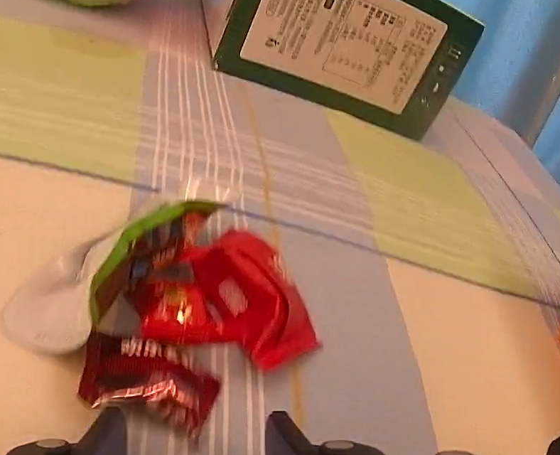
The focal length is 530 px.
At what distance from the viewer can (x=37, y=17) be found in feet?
1.21

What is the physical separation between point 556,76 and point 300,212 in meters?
0.59

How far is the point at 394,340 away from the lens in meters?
0.26

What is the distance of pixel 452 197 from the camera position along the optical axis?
423mm

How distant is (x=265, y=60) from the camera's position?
1.353ft

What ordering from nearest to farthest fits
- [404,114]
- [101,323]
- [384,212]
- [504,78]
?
[101,323], [384,212], [404,114], [504,78]

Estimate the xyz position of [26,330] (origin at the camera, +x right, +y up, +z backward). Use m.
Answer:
(-0.091, -0.036, -0.173)

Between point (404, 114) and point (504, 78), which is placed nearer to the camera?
point (404, 114)

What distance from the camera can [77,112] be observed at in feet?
0.95

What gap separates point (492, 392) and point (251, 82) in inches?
11.42

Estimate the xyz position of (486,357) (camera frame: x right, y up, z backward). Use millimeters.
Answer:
(121, -71, -284)

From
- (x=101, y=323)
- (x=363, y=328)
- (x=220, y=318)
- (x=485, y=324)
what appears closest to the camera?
(x=101, y=323)

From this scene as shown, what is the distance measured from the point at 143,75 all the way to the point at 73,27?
8.6 centimetres

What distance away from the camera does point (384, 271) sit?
11.76 inches

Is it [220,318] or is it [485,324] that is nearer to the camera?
[220,318]

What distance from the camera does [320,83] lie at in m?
0.43

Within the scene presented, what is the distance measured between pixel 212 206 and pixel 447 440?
0.500ft

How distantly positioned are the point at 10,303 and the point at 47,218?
0.05 m

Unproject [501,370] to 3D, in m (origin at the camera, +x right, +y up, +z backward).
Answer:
(0.132, -0.078, -0.284)

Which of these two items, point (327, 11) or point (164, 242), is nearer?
point (164, 242)

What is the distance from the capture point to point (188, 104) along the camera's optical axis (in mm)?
347

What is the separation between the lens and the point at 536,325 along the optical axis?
13.38 inches

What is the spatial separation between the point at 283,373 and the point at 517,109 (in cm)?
69.0
